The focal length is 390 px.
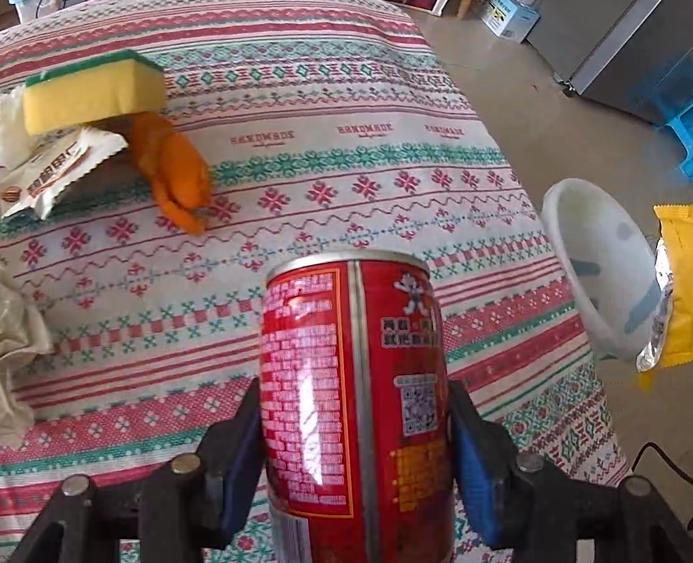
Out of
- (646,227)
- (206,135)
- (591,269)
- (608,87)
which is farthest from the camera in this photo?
(608,87)

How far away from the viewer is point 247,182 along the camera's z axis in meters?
0.207

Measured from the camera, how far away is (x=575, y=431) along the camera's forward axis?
7.89 inches

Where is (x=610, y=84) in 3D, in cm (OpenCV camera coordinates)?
(91.9, -70.2, 99.7)

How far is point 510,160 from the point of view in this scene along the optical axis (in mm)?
799

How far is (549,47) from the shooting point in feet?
3.518

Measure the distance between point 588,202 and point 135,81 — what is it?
0.411 meters

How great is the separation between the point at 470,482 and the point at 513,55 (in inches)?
55.88

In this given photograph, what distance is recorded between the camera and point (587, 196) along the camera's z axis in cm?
34.3

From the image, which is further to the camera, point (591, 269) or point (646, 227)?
point (646, 227)

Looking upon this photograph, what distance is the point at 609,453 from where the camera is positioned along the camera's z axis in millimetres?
200

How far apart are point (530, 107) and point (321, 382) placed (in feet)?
3.762

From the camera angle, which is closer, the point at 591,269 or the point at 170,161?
the point at 170,161

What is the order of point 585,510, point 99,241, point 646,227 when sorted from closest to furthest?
point 585,510 → point 99,241 → point 646,227

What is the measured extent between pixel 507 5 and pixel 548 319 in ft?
4.485

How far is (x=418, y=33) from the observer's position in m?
0.347

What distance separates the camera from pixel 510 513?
0.209ft

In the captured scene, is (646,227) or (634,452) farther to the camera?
(646,227)

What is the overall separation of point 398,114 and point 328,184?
9.1 centimetres

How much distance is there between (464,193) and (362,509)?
218 mm

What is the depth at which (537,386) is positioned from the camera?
0.202 metres

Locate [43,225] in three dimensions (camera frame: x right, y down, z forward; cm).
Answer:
(-16.7, -3.2, 16.3)

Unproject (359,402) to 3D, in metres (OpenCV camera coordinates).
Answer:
(0.003, 0.027, 0.083)
